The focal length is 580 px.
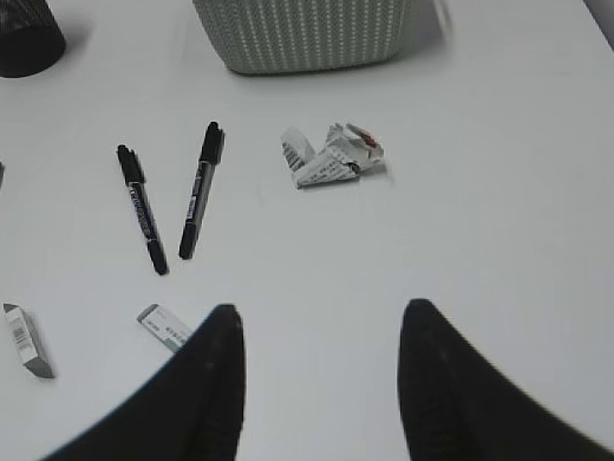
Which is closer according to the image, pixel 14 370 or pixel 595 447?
pixel 595 447

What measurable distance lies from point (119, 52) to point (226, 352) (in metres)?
0.548

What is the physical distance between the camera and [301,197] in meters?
0.439

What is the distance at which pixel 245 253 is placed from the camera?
41.3 cm

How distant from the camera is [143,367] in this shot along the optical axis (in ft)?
1.212

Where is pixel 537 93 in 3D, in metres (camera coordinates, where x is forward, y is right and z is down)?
(0.481, 0.194, -0.114)

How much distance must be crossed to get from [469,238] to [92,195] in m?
0.291

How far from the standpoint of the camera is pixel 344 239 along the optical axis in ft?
1.347

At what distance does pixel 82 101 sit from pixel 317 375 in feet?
1.151

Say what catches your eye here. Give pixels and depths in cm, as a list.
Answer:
- waste paper [333,156]: 43.9 cm
- pen holder [8,19]: 55.0 cm
- eraser [164,326]: 37.2 cm
- basket [305,19]: 47.7 cm

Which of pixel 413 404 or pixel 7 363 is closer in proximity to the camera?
pixel 413 404

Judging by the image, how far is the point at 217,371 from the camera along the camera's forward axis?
94 millimetres

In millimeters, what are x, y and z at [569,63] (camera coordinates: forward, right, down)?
(499, 229, -146)

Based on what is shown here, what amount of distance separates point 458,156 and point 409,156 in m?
0.038

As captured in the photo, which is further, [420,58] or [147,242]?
[420,58]

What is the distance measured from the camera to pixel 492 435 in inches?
2.85

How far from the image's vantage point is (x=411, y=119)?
47.9 cm

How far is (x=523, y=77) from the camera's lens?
1.624 feet
